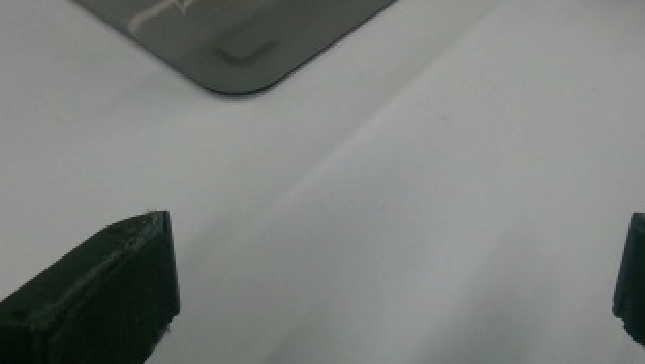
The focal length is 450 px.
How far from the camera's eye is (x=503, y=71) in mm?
194

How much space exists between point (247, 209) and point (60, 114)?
0.086 metres

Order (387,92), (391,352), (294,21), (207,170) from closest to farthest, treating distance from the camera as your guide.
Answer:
(391,352) < (207,170) < (387,92) < (294,21)

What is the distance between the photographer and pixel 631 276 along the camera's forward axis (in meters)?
0.079

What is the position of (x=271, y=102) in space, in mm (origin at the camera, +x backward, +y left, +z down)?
(-182, 20, -32)

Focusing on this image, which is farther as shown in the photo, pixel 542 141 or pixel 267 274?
pixel 542 141

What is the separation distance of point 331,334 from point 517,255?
0.065 meters

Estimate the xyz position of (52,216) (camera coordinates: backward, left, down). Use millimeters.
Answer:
(-151, 87, 11)

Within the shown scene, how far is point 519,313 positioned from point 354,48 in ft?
0.432

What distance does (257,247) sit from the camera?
0.143 m

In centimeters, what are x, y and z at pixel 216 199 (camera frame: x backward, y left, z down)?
(-15.4, 3.6, 0.6)

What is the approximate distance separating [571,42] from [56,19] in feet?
0.787

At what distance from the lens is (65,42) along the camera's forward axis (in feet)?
0.672

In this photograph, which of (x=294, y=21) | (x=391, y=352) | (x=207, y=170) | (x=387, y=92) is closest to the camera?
(x=391, y=352)

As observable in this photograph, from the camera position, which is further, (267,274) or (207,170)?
(207,170)

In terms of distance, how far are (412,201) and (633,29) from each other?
16.1cm

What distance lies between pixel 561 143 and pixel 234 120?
0.417 feet

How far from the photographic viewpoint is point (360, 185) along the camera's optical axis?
157 mm

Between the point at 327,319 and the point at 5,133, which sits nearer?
the point at 327,319

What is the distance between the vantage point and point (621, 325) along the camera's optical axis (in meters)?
0.125

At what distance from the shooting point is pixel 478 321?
0.127 m

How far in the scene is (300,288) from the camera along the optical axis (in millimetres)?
134

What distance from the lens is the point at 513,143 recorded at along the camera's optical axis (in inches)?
6.64
